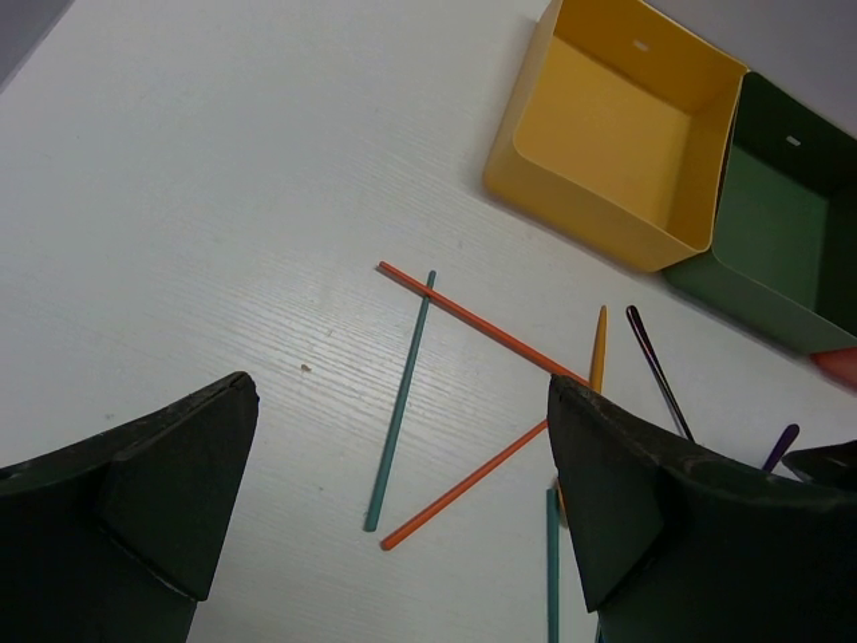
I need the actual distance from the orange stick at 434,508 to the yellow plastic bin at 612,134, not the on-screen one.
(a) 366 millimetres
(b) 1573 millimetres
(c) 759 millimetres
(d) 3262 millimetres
a

